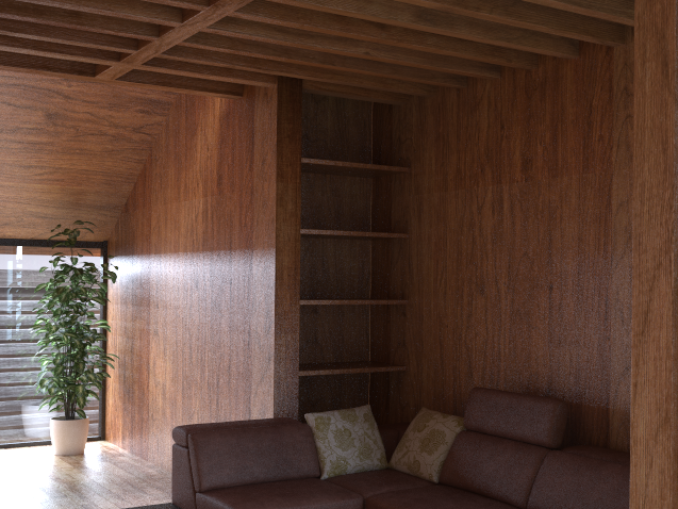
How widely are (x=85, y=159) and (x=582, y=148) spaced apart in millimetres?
3743

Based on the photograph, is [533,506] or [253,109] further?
[253,109]

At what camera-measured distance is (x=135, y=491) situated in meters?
5.70

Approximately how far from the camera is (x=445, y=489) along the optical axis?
14.0 ft

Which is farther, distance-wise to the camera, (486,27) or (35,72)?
(35,72)

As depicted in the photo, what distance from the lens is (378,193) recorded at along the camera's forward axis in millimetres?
5702

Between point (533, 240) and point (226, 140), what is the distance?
6.63 ft

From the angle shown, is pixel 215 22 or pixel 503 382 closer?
pixel 215 22

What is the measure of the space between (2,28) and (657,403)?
3353 mm

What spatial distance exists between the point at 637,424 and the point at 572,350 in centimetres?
253

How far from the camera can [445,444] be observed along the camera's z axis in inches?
177

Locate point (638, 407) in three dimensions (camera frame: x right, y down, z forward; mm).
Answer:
(564, 289, 1737)

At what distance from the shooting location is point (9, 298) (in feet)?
23.8

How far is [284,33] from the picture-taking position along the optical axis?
4128mm

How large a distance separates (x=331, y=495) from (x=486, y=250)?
4.81 feet

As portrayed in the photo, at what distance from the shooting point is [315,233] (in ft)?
16.7

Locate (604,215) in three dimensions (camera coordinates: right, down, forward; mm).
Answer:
(1161, -171, 4064)

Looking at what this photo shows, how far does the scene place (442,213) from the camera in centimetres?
512

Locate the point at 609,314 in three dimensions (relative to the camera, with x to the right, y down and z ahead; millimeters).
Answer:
(1175, 261, 4019)

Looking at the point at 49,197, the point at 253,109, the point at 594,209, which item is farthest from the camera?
the point at 49,197

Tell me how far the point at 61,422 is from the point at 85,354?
1.67 ft

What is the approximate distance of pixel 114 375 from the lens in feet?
24.1

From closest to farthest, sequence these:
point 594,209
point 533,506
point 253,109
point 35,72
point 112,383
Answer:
point 533,506 < point 594,209 < point 35,72 < point 253,109 < point 112,383
